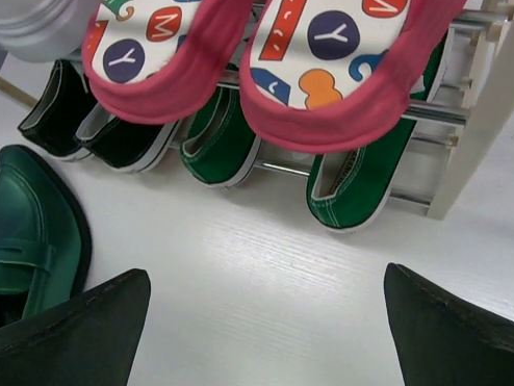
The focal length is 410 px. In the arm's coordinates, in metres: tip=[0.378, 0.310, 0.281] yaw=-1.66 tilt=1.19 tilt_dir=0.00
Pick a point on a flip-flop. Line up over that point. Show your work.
Flip-flop: pixel (165, 31)
Spot straight below the gripper: (339, 322)
Error right in the picture ~ -0.056 m
Error up in the picture ~ 0.132 m
Picture right, in the arm's axes = (cos(yaw), sin(yaw)) = (cos(-1.66), sin(-1.66)) = (-0.089, -0.996)
Picture up, in the arm's axes = (-sin(yaw), cos(yaw)) = (0.996, -0.089)
Move = error right * picture right + error up * picture up = -0.056 * (-0.089, -0.996) + 0.132 * (0.996, -0.089) = (0.136, 0.044) m
New position = tip + move = (0.378, 0.310) + (0.136, 0.044) = (0.514, 0.354) m
Distance to move = sqrt(0.136**2 + 0.044**2) = 0.143 m
Already lined up (within 0.02 m)? 0.143 >= 0.02, so no
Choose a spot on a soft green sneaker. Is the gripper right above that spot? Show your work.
Soft green sneaker: pixel (221, 146)
Spot straight below the gripper: (339, 322)
Error right in the picture ~ -0.083 m
Error up in the picture ~ 0.143 m
Picture right, in the arm's axes = (cos(yaw), sin(yaw)) = (cos(-1.66), sin(-1.66)) = (-0.089, -0.996)
Picture up, in the arm's axes = (-sin(yaw), cos(yaw)) = (0.996, -0.089)
Move = error right * picture right + error up * picture up = -0.083 * (-0.089, -0.996) + 0.143 * (0.996, -0.089) = (0.150, 0.070) m
New position = tip + move = (0.378, 0.310) + (0.150, 0.070) = (0.528, 0.380) m
Distance to move = sqrt(0.150**2 + 0.070**2) = 0.166 m
Lined up (within 0.02 m)? 0.166 >= 0.02, so no
